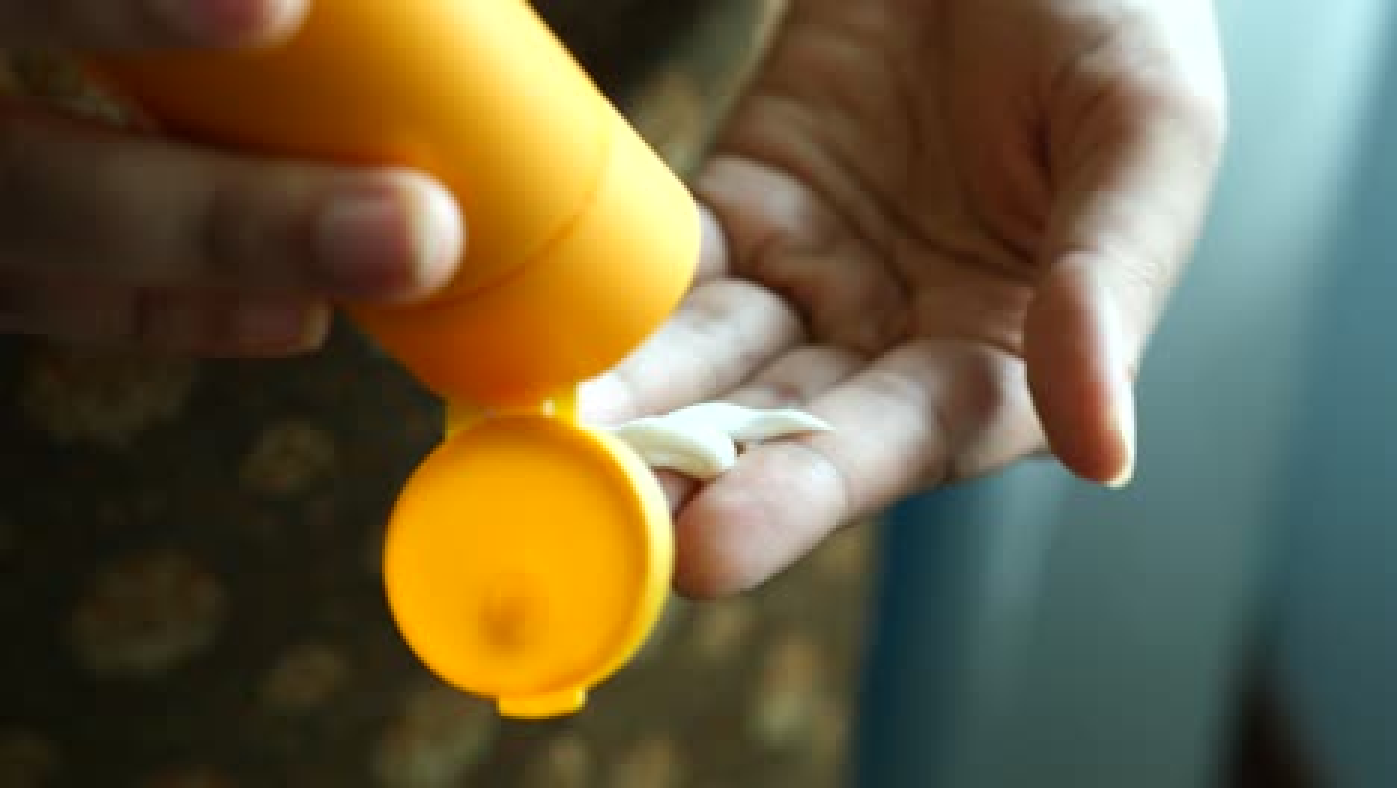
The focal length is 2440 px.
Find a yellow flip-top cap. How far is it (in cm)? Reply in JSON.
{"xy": [529, 562], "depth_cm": 30.6}
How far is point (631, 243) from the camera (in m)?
0.30
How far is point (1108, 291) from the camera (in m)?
0.34
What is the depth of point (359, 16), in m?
0.27
